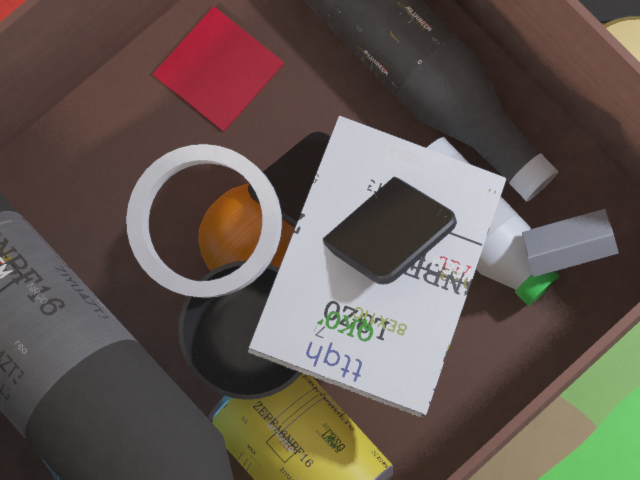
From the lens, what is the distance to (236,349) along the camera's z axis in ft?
3.62

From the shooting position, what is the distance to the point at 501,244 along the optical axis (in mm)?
1144

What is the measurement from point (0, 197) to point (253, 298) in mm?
176

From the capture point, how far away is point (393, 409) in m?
1.17

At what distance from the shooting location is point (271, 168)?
113.5 cm

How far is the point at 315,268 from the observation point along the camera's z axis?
1.07m

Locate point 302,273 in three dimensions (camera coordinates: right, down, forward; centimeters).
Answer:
(-1.1, 2.1, 106.8)

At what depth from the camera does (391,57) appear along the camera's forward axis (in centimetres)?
116.8

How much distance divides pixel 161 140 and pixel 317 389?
22.5 cm

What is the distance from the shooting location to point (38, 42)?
1110mm

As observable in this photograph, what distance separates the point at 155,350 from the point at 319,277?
166 mm

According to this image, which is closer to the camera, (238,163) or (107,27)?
(238,163)

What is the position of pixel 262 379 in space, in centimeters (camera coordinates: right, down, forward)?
(-3.7, 9.0, 109.2)

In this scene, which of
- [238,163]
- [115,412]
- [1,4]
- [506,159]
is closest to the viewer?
[115,412]

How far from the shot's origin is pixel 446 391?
116.8 cm

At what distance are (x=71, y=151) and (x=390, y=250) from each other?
280 mm

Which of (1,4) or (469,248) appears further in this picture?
(1,4)
